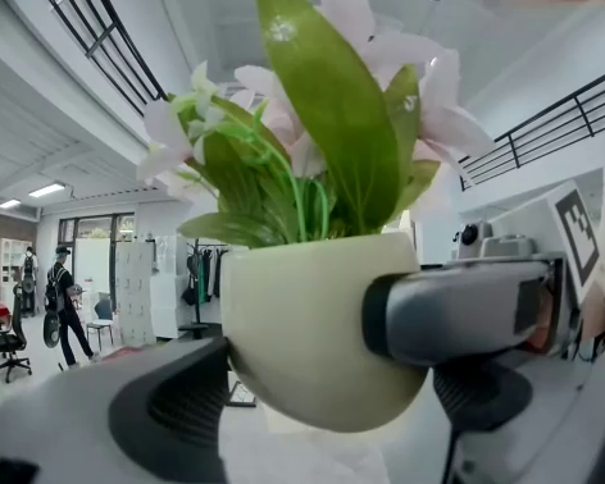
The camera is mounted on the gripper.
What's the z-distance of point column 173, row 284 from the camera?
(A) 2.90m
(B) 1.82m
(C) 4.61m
A
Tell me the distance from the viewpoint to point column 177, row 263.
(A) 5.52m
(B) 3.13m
B
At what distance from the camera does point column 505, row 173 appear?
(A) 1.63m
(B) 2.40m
B
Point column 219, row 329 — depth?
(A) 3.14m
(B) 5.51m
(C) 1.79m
A
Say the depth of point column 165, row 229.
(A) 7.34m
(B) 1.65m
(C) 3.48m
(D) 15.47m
C
